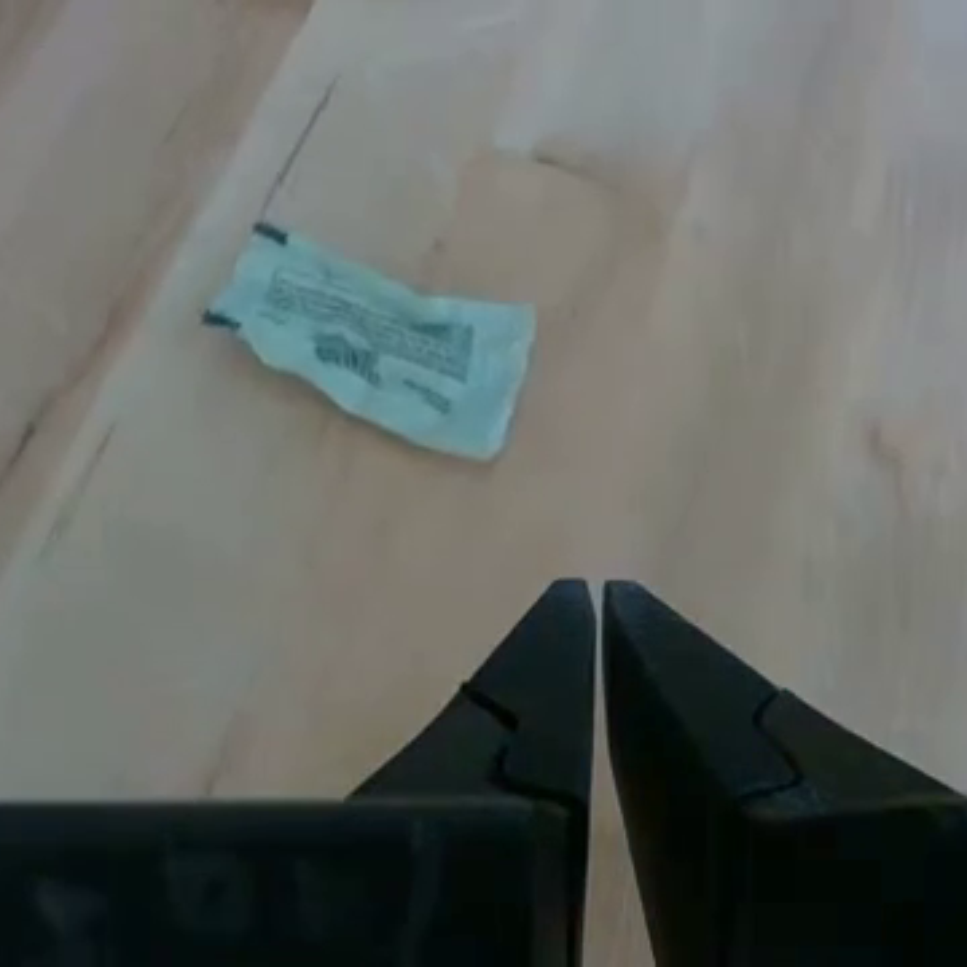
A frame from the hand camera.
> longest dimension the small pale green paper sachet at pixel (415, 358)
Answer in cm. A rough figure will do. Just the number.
6
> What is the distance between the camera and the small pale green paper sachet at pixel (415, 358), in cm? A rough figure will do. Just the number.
16
